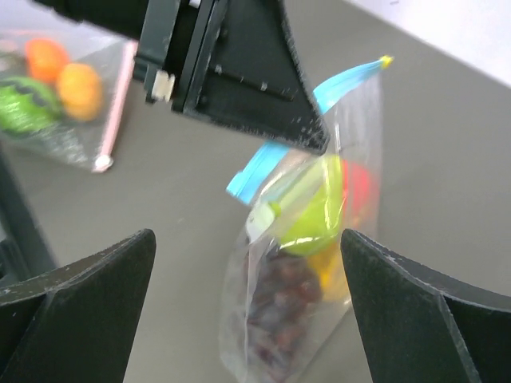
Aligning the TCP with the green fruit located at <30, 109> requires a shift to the left.
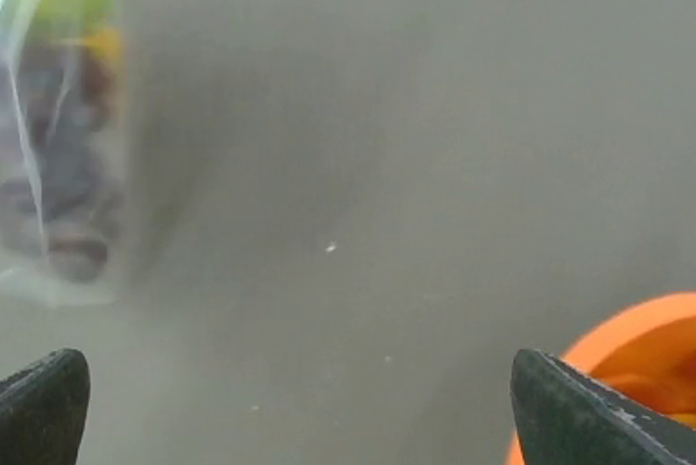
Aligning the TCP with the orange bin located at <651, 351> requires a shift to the right.
